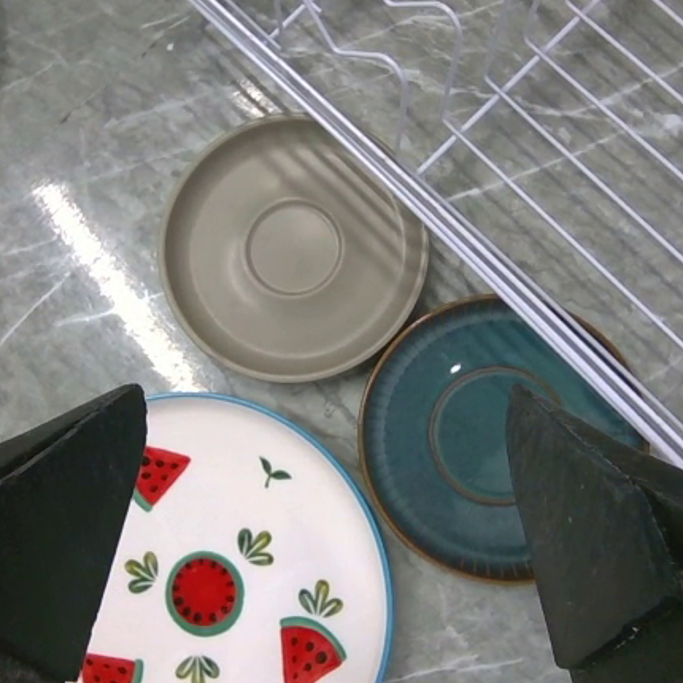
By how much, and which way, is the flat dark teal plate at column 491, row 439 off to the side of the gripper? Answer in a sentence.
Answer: To be in line with the flat dark teal plate at column 491, row 439, the fingertips should slide 7.9 cm right.
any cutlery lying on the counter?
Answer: No, none visible
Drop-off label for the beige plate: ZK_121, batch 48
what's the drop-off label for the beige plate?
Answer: The beige plate's drop-off label is ZK_121.
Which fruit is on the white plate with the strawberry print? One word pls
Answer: Watermelon
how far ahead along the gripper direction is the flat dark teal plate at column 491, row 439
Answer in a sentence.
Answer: The along-axis distance from the fingertips to the flat dark teal plate at column 491, row 439 works out to 7.7 cm.
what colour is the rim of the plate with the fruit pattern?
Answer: Blue
